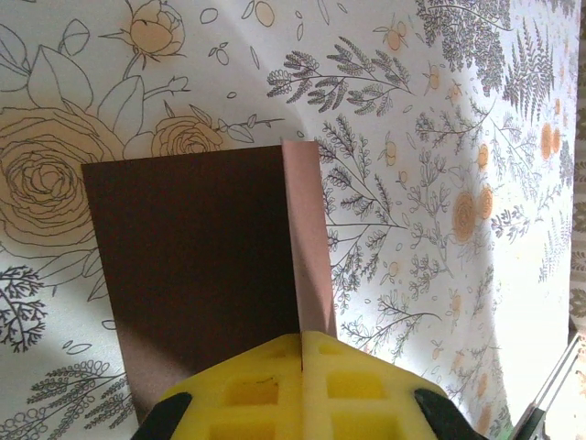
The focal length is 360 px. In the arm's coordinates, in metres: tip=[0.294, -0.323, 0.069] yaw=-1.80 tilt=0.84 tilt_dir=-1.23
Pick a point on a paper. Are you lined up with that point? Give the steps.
Paper: at (201, 266)
Spot straight below the gripper: (217, 315)
Error right in the picture ≈ -0.005 m
Error up in the picture ≈ 0.018 m
Picture right, in the arm's axes = (cos(yaw), sin(yaw)) = (cos(-1.80), sin(-1.80)) = (-0.227, -0.974)
Picture up, in the arm's axes = (-sin(yaw), cos(yaw)) = (0.974, -0.227)
Move = error right × picture right + error up × picture up = -0.005 × (-0.227, -0.974) + 0.018 × (0.974, -0.227) = (0.019, 0.001) m
Goal = tip + move = (0.294, -0.323) + (0.019, 0.001) = (0.313, -0.322) m
Distance to move = √(0.019² + 0.001²) = 0.019 m
Lined up (within 0.02 m)? 0.019 < 0.02, so yes
